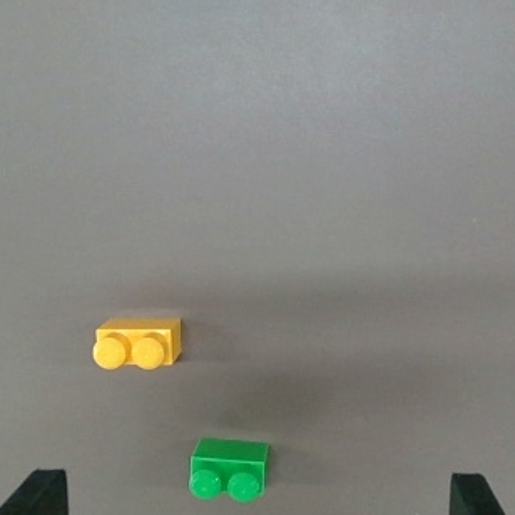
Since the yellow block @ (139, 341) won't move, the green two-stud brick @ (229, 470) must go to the left in the image to meet it.
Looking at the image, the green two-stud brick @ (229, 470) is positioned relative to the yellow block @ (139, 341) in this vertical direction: down.
